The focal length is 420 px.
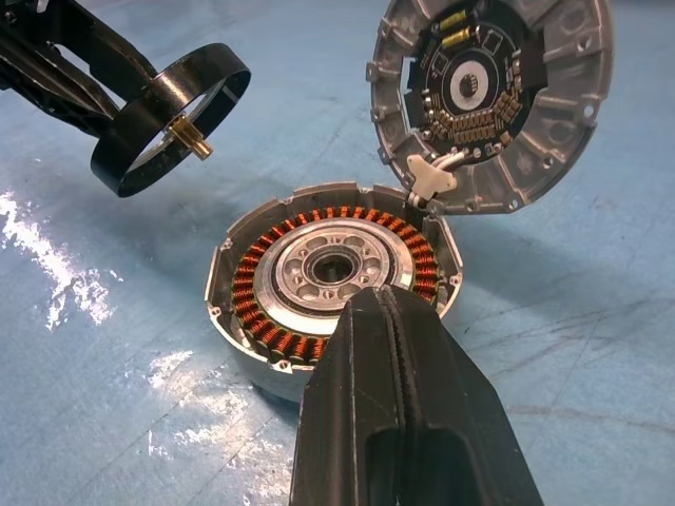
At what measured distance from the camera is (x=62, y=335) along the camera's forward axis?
19.1 centimetres

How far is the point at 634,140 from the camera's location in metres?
0.239

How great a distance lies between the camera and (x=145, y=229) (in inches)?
9.47

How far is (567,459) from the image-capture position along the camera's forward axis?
12.8 centimetres

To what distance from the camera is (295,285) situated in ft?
0.520

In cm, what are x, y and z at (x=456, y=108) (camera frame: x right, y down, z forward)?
(4.8, -5.4, 15.5)

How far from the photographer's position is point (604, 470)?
12.5cm

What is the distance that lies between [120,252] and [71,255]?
30 millimetres

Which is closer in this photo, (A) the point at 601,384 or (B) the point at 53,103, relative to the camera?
(A) the point at 601,384

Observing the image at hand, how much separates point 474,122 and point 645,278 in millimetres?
102

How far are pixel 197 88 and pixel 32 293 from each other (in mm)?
143

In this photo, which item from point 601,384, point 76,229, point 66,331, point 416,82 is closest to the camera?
point 601,384

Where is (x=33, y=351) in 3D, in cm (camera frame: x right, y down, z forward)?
(-13.5, 4.5, 18.6)

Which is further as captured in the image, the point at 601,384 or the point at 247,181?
the point at 247,181

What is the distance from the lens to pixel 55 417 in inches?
6.40

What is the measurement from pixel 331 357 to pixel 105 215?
9.10 inches

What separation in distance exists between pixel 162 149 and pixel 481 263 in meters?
0.171

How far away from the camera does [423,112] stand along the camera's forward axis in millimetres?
167

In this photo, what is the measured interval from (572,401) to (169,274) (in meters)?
0.185

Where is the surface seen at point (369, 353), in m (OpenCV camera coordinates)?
(0.007, 0.018, 0.072)

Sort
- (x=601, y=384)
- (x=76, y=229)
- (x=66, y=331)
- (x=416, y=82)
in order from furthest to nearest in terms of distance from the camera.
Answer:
(x=76, y=229) > (x=66, y=331) > (x=416, y=82) > (x=601, y=384)

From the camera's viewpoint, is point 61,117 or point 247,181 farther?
point 247,181

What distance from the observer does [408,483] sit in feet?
0.212
